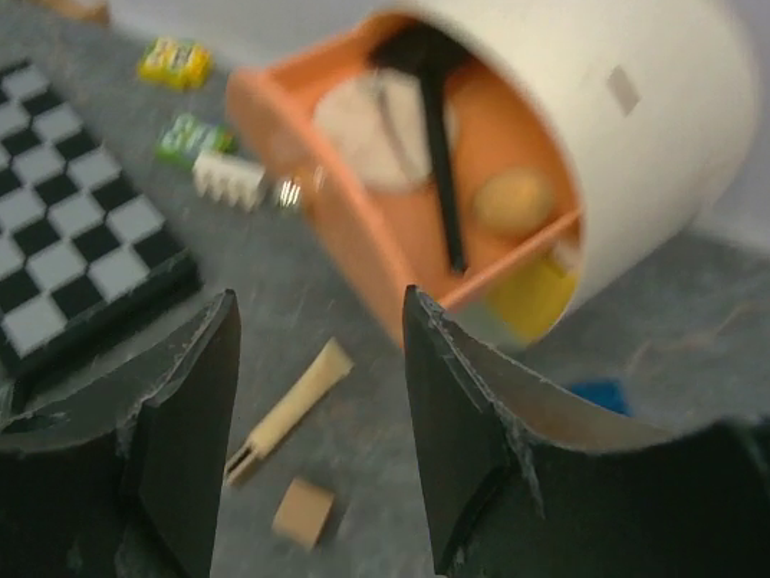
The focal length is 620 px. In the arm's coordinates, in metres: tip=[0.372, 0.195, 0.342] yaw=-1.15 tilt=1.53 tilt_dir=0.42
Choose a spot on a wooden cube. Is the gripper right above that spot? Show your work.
Wooden cube: at (302, 514)
Going straight down, the gripper lands at: (309, 548)
Error right in the image: about -0.005 m
Error up in the image: about 0.020 m
Image right, in the arm's axes = (cos(yaw), sin(yaw)) = (cos(-1.15), sin(-1.15)) = (0.408, -0.913)
Image up, in the arm's axes = (-sin(yaw), cos(yaw)) = (0.913, 0.408)
Move = error right * image right + error up * image up = -0.005 * (0.408, -0.913) + 0.020 * (0.913, 0.408) = (0.016, 0.013) m
Goal = tip + move = (0.372, 0.195) + (0.016, 0.013) = (0.388, 0.208) m
Distance to move = sqrt(0.016^2 + 0.013^2) = 0.021 m
Lined up (within 0.02 m)? 0.021 >= 0.02, so no
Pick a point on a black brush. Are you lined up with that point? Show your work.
Black brush: at (417, 52)
Going straight down, the gripper lands at: (309, 548)
Error right in the image: about 0.064 m
Error up in the image: about 0.257 m
Image right, in the arm's axes = (cos(yaw), sin(yaw)) = (cos(-1.15), sin(-1.15)) = (0.408, -0.913)
Image up, in the arm's axes = (-sin(yaw), cos(yaw)) = (0.913, 0.408)
Move = error right * image right + error up * image up = 0.064 * (0.408, -0.913) + 0.257 * (0.913, 0.408) = (0.261, 0.046) m
Goal = tip + move = (0.372, 0.195) + (0.261, 0.046) = (0.633, 0.241) m
Distance to move = sqrt(0.261^2 + 0.046^2) = 0.265 m
Lined up (within 0.02 m)? 0.265 >= 0.02, so no
